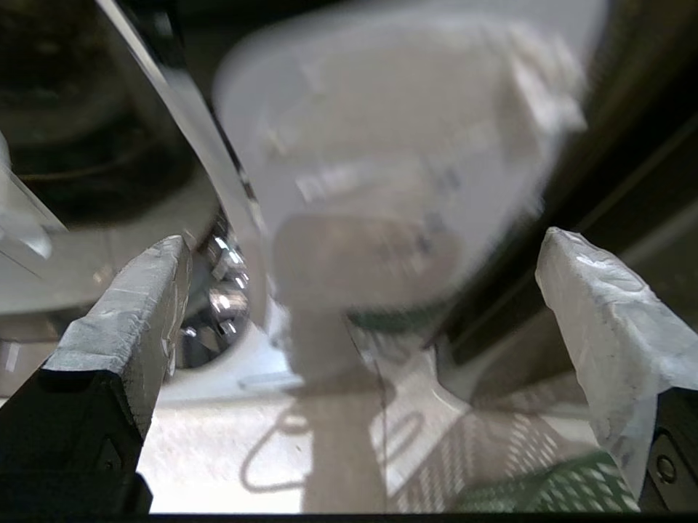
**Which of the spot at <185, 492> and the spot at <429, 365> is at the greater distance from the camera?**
the spot at <429, 365>

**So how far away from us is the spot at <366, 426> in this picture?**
roughly 649 mm

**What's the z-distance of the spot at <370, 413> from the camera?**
roughly 657 mm

